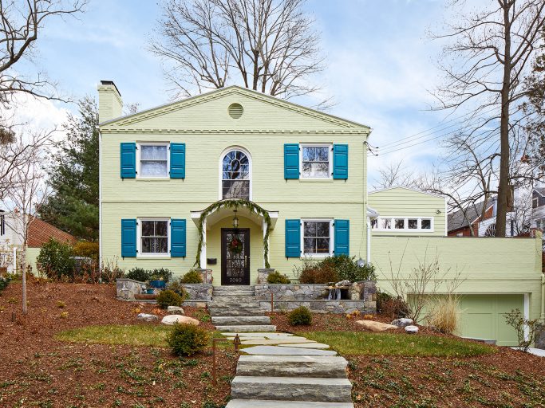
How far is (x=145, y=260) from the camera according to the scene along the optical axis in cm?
1645

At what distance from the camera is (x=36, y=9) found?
15446 mm

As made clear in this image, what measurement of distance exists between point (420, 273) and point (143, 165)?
960cm

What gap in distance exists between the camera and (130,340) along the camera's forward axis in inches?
333

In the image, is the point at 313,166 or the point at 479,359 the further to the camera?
the point at 313,166

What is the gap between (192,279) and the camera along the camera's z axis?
47.3 ft

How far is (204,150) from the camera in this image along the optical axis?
16.8 metres

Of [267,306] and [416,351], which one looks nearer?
[416,351]

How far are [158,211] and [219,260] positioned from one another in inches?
99.5

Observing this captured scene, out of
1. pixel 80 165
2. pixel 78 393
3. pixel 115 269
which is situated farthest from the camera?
pixel 80 165

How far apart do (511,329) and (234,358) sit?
13.0m

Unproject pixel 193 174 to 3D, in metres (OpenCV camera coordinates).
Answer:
(-2.55, -0.97, 16.73)

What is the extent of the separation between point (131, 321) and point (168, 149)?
7213 mm

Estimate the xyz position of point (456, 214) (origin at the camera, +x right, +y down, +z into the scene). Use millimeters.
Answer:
(13660, 800, 38427)

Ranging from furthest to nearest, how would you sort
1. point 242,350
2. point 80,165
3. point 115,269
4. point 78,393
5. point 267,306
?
point 80,165
point 115,269
point 267,306
point 242,350
point 78,393

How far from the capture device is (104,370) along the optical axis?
6.76 meters

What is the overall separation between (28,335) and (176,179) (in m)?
8.49

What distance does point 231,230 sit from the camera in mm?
16858

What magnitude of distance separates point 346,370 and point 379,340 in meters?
2.39

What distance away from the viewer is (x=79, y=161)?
27.0 meters

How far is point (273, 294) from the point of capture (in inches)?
550

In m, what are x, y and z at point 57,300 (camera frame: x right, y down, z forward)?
(-5.06, 2.26, 12.22)
